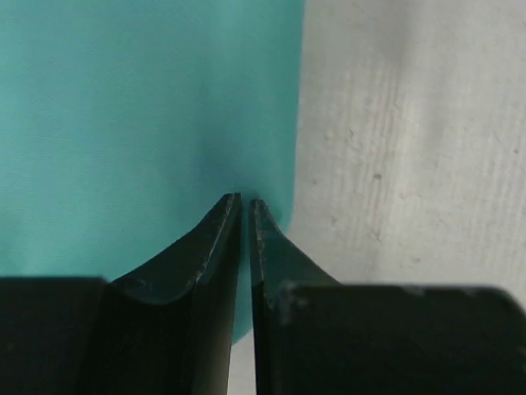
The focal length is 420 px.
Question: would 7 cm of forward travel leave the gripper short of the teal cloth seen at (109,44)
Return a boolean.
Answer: False

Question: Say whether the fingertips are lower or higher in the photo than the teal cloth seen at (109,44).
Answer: Lower

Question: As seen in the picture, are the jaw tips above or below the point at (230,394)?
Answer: Above

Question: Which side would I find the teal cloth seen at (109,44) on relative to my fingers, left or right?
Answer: left

